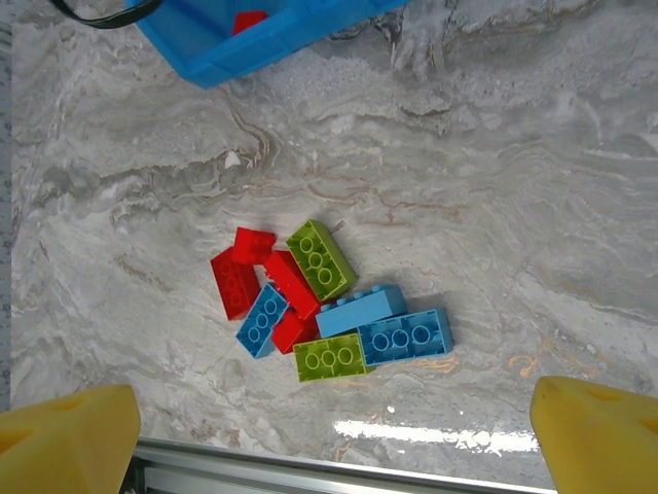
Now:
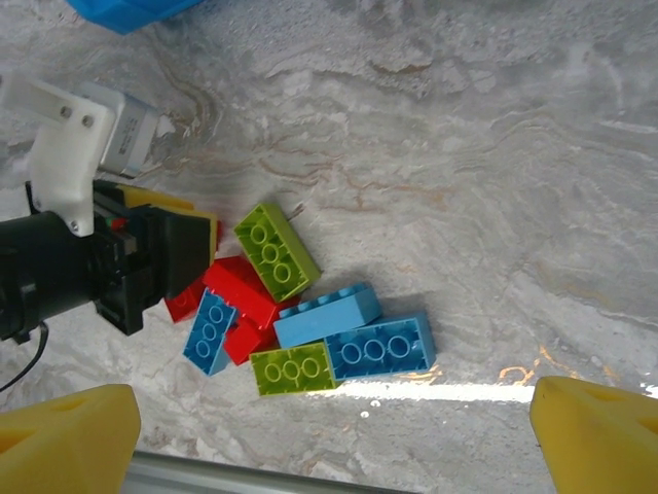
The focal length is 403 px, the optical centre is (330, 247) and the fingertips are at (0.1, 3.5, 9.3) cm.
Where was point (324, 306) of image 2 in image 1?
[359, 300]
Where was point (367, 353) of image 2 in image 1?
[394, 341]
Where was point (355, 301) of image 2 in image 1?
[384, 295]
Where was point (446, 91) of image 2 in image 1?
[462, 129]
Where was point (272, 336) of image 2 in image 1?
[314, 327]
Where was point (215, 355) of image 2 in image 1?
[263, 342]
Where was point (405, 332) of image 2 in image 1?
[427, 323]
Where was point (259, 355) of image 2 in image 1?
[301, 345]
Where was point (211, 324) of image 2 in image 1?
[264, 314]
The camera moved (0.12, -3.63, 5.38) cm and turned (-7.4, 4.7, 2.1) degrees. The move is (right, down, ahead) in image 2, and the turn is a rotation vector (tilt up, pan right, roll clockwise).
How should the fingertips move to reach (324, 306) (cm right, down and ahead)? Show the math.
In image 1: (359, 300)
Lens distortion: small
Without the rotation = (359, 300) rotated by (7.4, -4.7, -2.1) degrees = (327, 247)
Disparity in y = 247 - 306 = -59 px
Pixels from centre = 247 - 247 = 0 px
Depth = (focal length · move down - pixels from centre · move ahead) / disparity = (403 · (-3.63) - 0 · 5.38) / (-59) = (-1462.89 - 0) / (-59) = -1462.89 / (-59) = 24.8 cm
Right of the camera = (x - centre x) · depth / focal length = (324 - 330) · 24.8 / 403 = -0.4 cm
Down from the camera = (y - centre y) · depth / focal length = (306 - 247) · 24.8 / 403 = 3.6 cm
Offset = (right, down, depth) - fingertips = (-0.4, 3.6, 24.8) - (0.1, 3.5, 9.3) = (-0.5, 0.1, 15.5) cm
Between the fingers? no
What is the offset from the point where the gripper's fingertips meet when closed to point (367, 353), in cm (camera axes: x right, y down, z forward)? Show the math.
In image 1: (394, 341)
Lens distortion: small
Without the rotation = (394, 341) rotated by (7.4, -4.7, -2.1) degrees = (362, 285)
Disparity in y = 285 - 353 = -68 px
Pixels from centre = 285 - 247 = 38 px
Depth = (focal length · move down - pixels from centre · move ahead) / disparity = (403 · (-3.63) - 38 · 5.38) / (-68) = (-1462.89 - 204.44) / (-68) = -1667.33 / (-68) = 24.5 cm
Right of the camera = (x - centre x) · depth / focal length = (367 - 330) · 24.5 / 403 = 2.2 cm
Down from the camera = (y - centre y) · depth / focal length = (353 - 247) · 24.5 / 403 = 6.4 cm
Offset = (right, down, depth) - fingertips = (2.2, 6.4, 24.5) - (0.1, 3.5, 9.3) = (2.1, 2.9, 15.2) cm
Between the fingers? no
